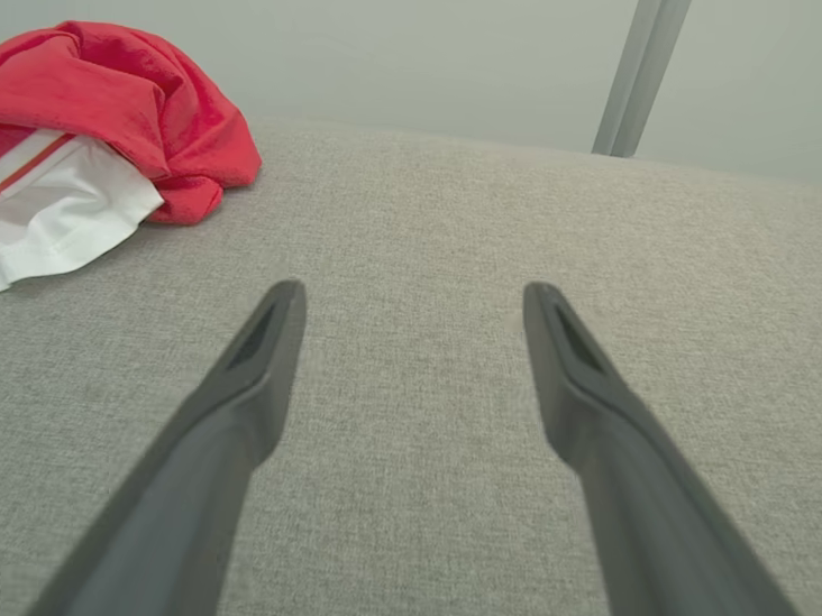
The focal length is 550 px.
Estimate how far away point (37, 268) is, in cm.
23.8
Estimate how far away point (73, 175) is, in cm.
24.5
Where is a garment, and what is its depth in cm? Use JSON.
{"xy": [70, 108], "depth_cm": 23.2}
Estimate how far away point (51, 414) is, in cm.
19.5
